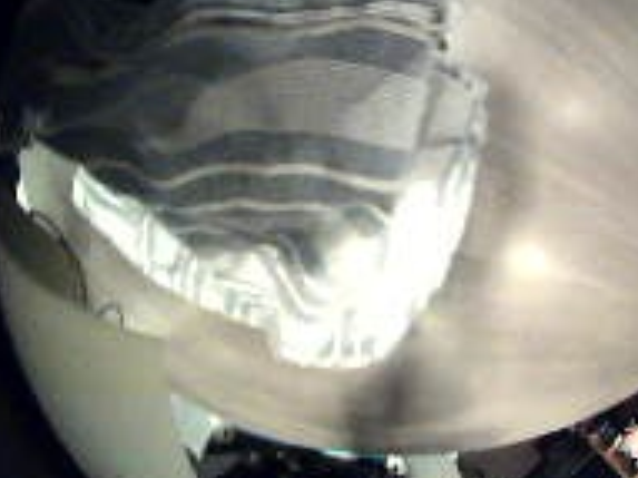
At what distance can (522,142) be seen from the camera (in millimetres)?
165

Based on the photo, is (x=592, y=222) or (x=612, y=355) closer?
(x=592, y=222)

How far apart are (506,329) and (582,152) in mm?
220

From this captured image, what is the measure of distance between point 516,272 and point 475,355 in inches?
4.32

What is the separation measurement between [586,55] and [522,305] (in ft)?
1.005

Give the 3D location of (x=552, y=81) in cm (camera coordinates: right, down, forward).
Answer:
(21.6, -15.4, 13.8)

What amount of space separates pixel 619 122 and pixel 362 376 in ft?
1.410

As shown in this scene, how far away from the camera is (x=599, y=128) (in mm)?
132

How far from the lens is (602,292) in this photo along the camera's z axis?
0.180 meters

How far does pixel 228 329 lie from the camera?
28.9 centimetres

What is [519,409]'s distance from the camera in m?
0.254

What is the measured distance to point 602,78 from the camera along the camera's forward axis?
112 mm

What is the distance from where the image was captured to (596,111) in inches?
5.05

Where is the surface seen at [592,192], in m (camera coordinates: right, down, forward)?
(0.284, -0.037, 0.154)

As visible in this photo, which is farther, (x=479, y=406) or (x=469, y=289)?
(x=479, y=406)

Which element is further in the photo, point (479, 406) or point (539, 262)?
point (479, 406)

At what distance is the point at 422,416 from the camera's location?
27.8 cm

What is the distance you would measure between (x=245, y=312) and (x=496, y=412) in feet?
1.108

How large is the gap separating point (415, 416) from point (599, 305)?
0.283m

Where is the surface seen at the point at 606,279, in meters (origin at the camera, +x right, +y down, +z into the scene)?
(0.337, 0.077, 0.175)

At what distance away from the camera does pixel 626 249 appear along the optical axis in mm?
156
